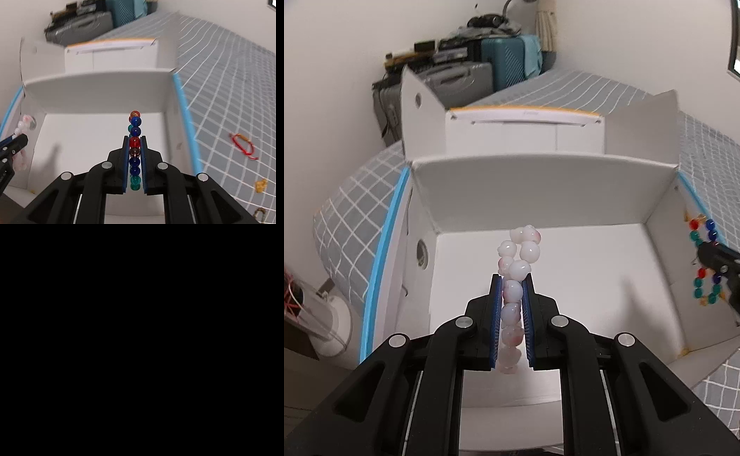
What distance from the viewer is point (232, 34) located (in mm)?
652

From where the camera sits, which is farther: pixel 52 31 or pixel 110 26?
pixel 110 26

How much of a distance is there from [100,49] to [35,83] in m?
0.26

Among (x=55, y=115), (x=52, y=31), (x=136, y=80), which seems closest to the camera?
(x=136, y=80)

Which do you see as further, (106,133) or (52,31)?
(52,31)

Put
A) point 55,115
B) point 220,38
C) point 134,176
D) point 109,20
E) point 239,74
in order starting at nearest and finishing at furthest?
1. point 134,176
2. point 55,115
3. point 239,74
4. point 220,38
5. point 109,20

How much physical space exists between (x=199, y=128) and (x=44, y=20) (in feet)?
3.47

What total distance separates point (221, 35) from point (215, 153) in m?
0.84

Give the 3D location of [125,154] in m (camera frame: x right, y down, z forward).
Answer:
(-0.009, 0.031, 0.090)

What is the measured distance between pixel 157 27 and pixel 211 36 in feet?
1.19

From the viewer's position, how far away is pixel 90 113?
30.2 cm

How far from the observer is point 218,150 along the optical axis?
0.784 feet

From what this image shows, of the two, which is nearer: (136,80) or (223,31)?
(136,80)

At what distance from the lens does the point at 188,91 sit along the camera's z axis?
356mm

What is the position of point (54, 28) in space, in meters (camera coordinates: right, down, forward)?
(-0.516, -0.511, 0.554)

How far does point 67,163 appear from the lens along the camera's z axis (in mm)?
230

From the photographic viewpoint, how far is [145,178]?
70 mm

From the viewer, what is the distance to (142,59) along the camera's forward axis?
0.41 m

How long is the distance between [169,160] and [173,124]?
73mm

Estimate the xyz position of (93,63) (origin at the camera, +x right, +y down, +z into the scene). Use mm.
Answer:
(-153, -168, 413)

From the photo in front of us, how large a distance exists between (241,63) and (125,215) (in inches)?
31.18

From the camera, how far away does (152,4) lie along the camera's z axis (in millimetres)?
926

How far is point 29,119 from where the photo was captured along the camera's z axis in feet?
0.46
